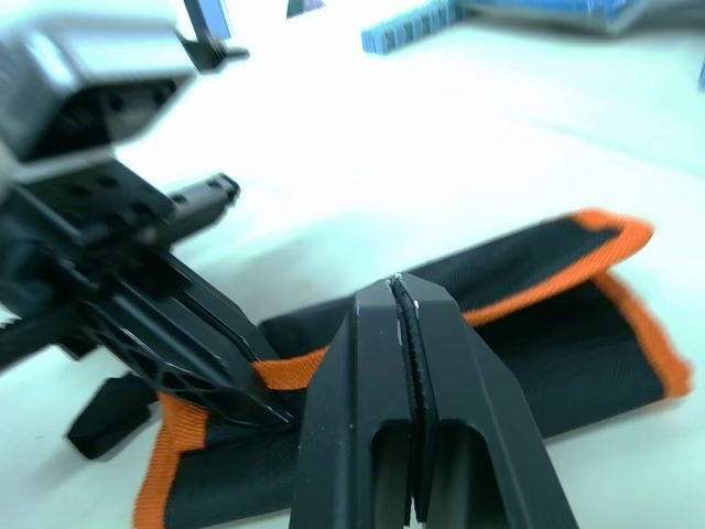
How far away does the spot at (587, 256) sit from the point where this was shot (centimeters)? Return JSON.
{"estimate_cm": 13.8}

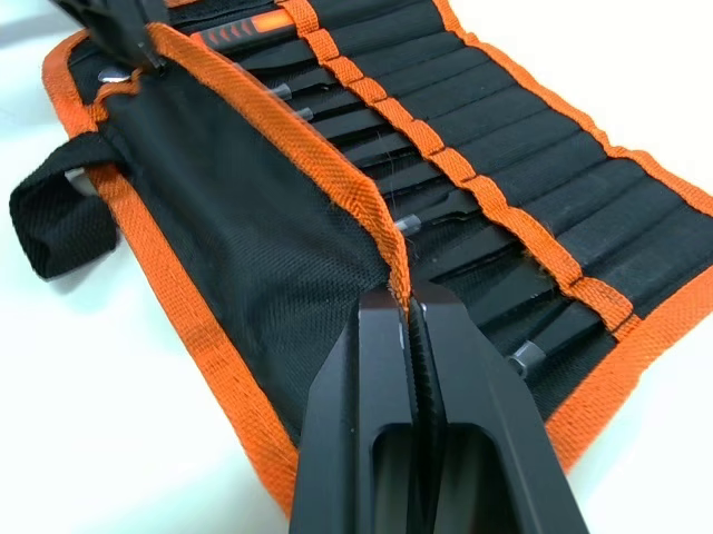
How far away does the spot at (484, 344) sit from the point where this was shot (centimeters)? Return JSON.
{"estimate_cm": 7.1}

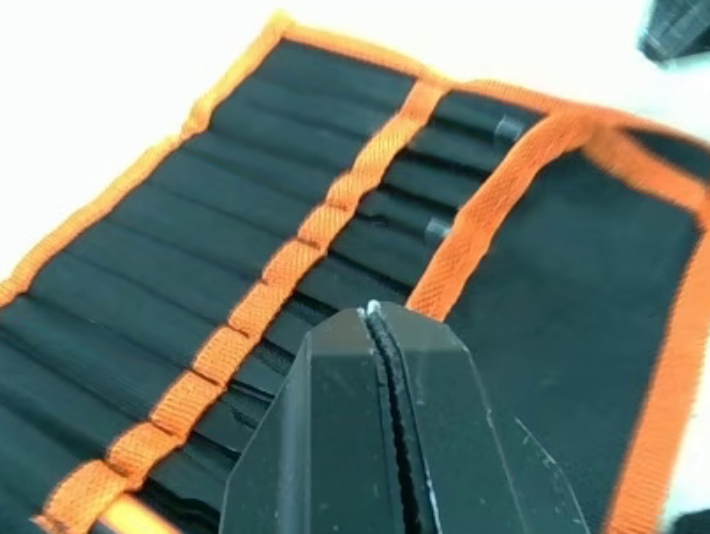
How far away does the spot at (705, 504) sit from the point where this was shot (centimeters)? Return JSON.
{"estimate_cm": 14.4}

